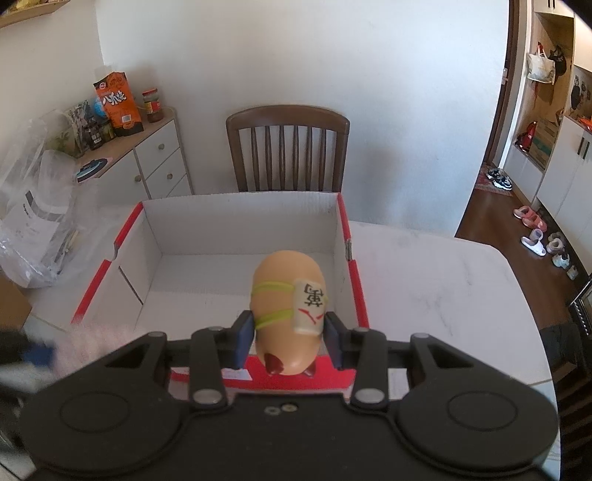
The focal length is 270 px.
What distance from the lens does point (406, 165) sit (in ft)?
3.321

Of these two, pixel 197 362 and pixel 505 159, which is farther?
pixel 505 159

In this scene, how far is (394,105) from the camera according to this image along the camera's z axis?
852mm

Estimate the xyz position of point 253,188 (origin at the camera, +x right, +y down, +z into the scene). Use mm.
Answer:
(-156, -274, 1160)

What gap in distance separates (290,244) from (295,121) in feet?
2.340

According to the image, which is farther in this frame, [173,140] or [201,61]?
[173,140]

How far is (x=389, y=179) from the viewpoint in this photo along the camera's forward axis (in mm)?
1074

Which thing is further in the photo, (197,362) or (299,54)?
(299,54)

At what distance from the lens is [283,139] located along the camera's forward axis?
102.0cm

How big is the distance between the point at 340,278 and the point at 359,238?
14.6cm

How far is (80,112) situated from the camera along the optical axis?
759 mm

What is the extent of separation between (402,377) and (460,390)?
0.262 m

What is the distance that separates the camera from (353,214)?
122.6cm

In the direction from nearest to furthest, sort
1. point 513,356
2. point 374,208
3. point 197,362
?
point 197,362, point 513,356, point 374,208

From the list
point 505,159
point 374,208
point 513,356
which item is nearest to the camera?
point 513,356

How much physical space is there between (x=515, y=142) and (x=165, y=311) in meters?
3.047

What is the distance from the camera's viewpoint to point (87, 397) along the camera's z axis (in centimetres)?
4.5

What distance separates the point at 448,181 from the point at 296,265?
1.148m

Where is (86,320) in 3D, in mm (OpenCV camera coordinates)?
(-213, 72, 225)

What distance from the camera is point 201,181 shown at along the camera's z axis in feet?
4.017

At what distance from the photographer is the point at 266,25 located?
2.324 ft

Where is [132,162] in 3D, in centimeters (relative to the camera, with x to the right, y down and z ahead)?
(-52.7, -30.1, 78.4)

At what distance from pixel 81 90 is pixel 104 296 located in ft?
3.567
